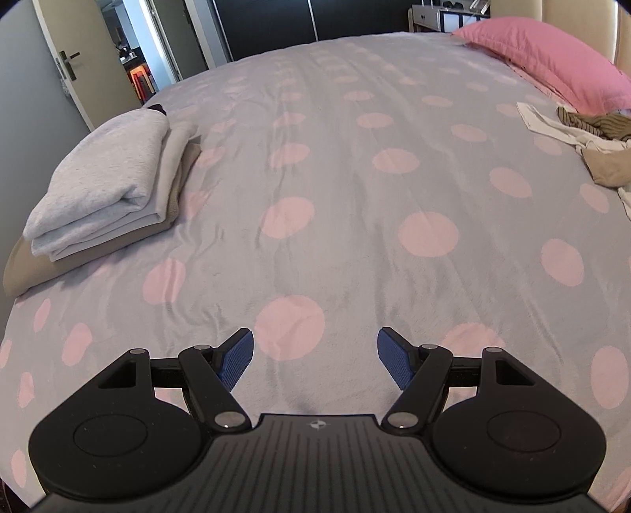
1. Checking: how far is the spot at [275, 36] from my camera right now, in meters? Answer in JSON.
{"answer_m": 1.792}
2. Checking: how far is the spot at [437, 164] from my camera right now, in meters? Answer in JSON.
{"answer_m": 0.396}
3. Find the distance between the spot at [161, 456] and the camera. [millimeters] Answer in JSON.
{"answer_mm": 44}
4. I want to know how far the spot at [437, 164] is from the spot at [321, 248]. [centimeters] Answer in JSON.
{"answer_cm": 22.8}
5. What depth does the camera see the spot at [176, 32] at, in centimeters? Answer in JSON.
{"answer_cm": 251.8}
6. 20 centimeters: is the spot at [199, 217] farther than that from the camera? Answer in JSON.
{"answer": true}
